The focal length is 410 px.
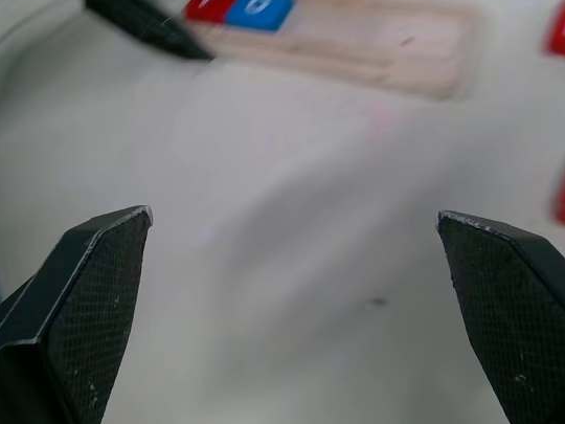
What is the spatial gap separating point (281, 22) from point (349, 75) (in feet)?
0.204

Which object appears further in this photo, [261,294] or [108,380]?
[261,294]

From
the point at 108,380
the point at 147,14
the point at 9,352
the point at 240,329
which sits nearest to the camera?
the point at 9,352

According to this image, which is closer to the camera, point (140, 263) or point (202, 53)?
point (140, 263)

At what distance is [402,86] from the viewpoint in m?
0.195

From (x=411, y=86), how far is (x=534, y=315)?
0.482 ft

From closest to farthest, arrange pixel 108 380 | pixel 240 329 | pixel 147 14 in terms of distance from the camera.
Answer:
1. pixel 108 380
2. pixel 240 329
3. pixel 147 14

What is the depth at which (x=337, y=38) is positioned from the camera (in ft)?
0.725

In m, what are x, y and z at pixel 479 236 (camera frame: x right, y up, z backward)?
(0.040, -0.005, -0.086)

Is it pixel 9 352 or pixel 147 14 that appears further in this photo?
pixel 147 14

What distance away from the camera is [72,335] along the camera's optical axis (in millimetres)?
61

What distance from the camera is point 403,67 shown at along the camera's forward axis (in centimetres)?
20.1

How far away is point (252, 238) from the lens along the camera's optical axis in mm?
176

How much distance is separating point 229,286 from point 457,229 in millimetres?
97

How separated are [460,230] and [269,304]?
0.086m

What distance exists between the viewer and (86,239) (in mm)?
71

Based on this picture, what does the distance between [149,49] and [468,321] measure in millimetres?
233

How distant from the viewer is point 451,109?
0.598 ft

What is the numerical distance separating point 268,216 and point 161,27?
136 mm

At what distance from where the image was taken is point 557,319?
0.212ft

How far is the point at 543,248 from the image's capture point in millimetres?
75

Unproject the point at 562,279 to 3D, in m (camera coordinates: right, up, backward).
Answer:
(0.045, -0.011, -0.068)

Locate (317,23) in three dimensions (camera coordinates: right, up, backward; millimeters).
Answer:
(20, 106, -230)
